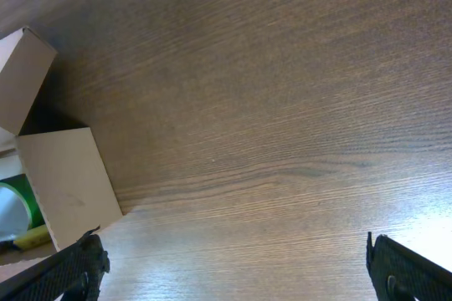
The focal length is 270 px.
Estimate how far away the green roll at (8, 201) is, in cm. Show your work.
Real size ≈ 7.5 cm
Opposite edges: (1, 181), (21, 233)
Size in pixels = sqrt((21 - 1)^2 + (233 - 181)^2) = 56 px
Depth = focal length * real size / size in pixels = 270 * 7.5 / 56 = 36.2 cm
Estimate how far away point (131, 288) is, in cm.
40.7
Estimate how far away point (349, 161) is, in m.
0.288
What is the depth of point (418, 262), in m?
0.071
